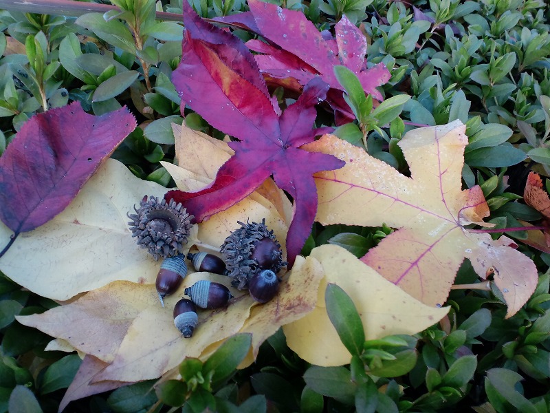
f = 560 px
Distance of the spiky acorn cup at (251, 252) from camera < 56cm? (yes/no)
yes
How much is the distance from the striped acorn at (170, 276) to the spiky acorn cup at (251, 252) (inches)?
Approximately 1.6in.
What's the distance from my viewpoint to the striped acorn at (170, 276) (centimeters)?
About 26.4cm.
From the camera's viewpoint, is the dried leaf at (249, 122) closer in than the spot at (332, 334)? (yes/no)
no
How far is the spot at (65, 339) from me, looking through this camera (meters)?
I'd say 0.249m.
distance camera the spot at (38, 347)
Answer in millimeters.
Its depth is about 262mm.
